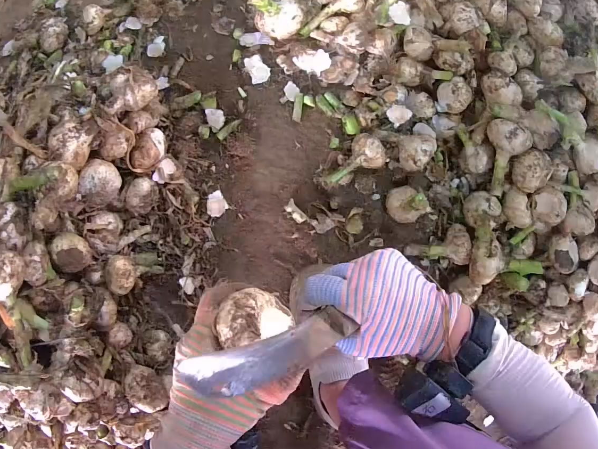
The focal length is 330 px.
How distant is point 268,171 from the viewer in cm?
42.7

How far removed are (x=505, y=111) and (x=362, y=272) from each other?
0.302 metres

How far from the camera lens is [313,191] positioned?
0.437 m

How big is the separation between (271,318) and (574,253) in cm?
43.6

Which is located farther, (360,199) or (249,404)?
(360,199)

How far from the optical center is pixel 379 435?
22.3cm

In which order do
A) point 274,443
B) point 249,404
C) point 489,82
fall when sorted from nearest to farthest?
point 249,404, point 489,82, point 274,443

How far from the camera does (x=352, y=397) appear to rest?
266mm

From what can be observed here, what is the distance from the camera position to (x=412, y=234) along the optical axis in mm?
454

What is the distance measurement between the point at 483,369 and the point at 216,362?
20.3cm

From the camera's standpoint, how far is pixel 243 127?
0.420m

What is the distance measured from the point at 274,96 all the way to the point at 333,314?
0.316m

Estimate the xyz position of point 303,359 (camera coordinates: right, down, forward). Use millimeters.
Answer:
(3, 84, 193)

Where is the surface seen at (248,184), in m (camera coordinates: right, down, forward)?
(-0.067, -0.053, 0.424)

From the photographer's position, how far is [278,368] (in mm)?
180

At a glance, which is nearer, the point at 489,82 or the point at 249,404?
the point at 249,404

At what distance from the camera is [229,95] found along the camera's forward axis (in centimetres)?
41.7

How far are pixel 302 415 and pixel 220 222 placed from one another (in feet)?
1.020

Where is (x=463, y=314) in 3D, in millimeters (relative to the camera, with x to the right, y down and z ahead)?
(133, 70, 235)

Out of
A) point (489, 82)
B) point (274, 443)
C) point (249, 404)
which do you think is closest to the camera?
point (249, 404)

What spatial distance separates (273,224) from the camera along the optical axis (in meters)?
0.430

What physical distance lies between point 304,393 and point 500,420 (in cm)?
29.2
